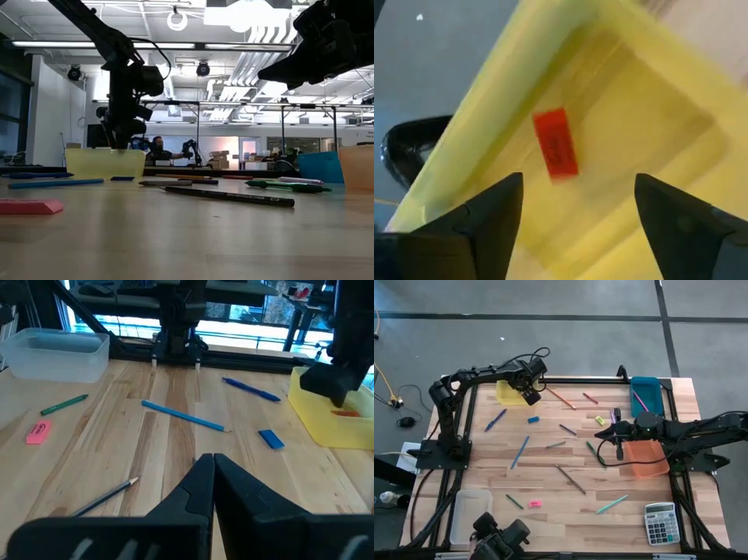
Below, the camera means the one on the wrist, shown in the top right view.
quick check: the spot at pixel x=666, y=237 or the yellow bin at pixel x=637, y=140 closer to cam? The spot at pixel x=666, y=237
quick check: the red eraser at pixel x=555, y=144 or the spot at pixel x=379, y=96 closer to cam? The red eraser at pixel x=555, y=144
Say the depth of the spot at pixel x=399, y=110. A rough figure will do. 148 centimeters
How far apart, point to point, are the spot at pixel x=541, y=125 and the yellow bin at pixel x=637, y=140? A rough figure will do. 6 centimeters
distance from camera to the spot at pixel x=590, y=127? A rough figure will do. 16 centimeters
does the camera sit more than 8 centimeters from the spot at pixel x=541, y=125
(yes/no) Yes
